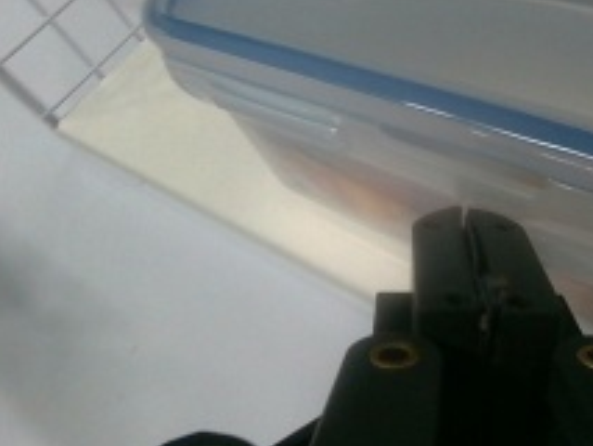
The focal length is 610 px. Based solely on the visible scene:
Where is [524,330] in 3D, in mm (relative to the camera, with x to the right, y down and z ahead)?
(30, 14, 75)

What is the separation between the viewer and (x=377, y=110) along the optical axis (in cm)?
9.9

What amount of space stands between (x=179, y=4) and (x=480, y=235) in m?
0.102

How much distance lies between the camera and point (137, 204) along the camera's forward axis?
0.244 m

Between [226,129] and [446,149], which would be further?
[226,129]

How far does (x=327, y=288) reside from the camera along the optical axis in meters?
0.184

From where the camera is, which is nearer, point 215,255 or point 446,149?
point 446,149

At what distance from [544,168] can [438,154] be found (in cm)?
2.1

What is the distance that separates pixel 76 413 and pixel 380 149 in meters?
0.136

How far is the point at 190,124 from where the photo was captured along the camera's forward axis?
0.779 ft

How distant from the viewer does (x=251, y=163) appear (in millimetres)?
211

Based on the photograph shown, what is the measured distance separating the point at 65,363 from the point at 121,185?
0.247 feet

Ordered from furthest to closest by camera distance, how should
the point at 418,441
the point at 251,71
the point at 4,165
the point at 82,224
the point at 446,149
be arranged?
the point at 4,165, the point at 82,224, the point at 251,71, the point at 446,149, the point at 418,441

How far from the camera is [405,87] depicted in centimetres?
9.4

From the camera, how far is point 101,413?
193 mm

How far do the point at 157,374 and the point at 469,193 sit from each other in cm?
12.4

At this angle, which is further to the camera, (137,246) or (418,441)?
(137,246)

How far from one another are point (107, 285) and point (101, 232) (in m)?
0.027

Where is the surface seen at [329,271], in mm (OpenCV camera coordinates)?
(10, 14, 175)

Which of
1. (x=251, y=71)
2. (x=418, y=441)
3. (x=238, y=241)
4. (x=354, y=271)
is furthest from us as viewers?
(x=238, y=241)

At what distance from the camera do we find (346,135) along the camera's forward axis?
0.120m

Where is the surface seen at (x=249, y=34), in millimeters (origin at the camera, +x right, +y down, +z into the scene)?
(-9, -39, 130)

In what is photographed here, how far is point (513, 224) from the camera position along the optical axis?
9.9 centimetres
